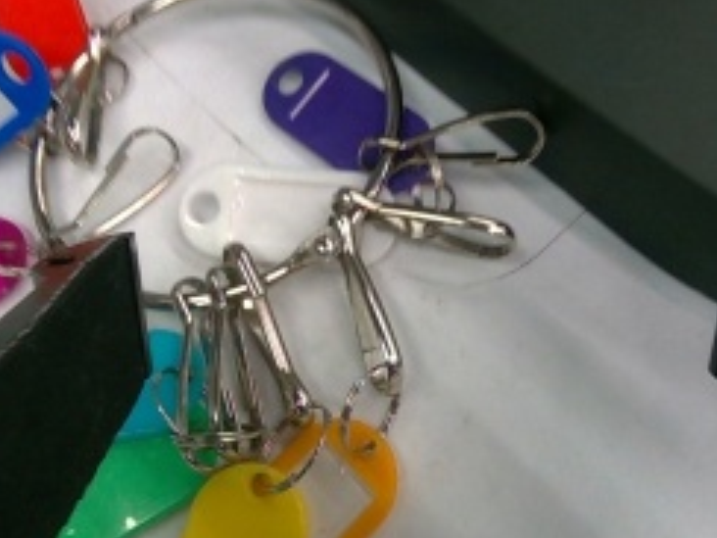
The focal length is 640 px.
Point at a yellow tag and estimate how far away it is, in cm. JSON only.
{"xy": [245, 533], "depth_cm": 11.2}
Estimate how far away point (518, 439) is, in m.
0.12
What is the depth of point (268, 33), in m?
0.17
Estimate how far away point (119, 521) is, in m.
0.12
